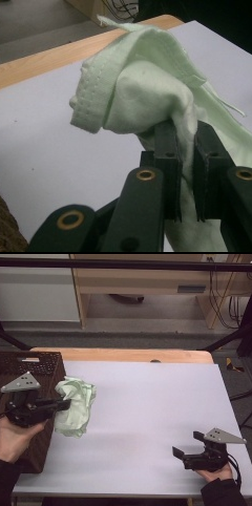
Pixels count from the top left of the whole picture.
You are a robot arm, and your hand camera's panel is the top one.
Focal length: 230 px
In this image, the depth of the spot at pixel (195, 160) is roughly 3.3 in.
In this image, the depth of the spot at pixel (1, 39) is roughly 62.0 in.
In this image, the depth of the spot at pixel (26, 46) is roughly 60.8 in.
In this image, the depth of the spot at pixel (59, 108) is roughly 15.9 in.
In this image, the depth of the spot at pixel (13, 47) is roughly 60.2 in.
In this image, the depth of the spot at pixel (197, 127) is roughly 3.8 in.
